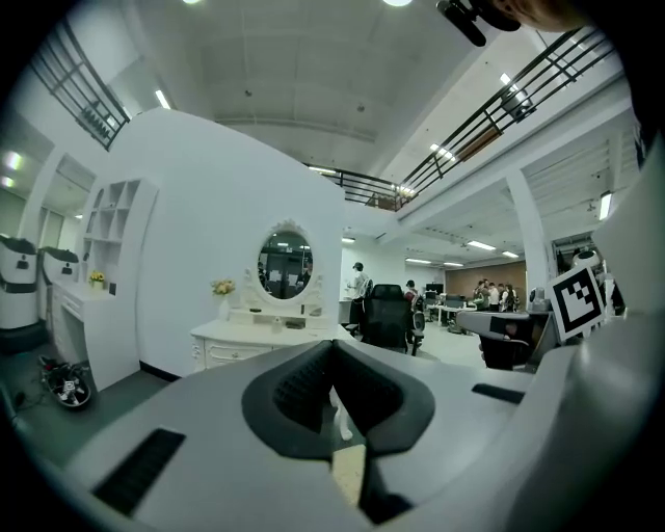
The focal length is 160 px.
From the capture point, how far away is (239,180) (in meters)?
1.35

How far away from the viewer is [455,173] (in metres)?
2.13

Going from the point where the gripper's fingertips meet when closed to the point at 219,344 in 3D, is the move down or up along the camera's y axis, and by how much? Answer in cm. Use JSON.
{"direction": "down", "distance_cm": 43.1}

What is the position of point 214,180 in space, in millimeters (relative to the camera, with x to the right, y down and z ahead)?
(-1223, -870, 1290)

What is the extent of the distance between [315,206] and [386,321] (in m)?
1.47

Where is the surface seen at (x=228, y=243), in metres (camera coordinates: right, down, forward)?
(-0.933, -0.183, 1.249)

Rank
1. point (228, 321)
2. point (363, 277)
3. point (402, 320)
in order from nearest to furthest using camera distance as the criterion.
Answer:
point (228, 321), point (402, 320), point (363, 277)

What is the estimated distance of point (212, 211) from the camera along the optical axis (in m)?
1.25

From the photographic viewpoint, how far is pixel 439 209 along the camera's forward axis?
2627mm

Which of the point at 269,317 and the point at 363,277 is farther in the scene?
the point at 363,277

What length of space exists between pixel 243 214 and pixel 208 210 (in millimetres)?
381

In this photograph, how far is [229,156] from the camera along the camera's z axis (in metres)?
1.35

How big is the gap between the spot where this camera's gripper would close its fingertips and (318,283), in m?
1.27

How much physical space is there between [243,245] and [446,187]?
10.870 feet

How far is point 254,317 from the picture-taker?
1.12 meters

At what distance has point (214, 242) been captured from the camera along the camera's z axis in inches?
47.99

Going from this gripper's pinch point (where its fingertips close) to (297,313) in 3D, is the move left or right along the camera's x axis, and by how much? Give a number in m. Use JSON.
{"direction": "left", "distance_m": 0.296}

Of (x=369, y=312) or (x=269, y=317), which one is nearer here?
(x=269, y=317)

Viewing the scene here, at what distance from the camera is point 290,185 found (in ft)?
4.82

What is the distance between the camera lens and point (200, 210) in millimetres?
1224

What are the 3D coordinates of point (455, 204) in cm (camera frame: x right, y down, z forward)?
(217.4, -106.4, 227.4)

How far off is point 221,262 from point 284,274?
1.870ft

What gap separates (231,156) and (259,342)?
187.3 cm

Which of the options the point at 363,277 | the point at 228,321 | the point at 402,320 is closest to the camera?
the point at 228,321

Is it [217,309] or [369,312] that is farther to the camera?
[369,312]

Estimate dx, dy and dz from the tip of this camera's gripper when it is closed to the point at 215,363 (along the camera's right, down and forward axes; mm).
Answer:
(-727, 557, 630)

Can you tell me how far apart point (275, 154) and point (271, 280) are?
4.526ft
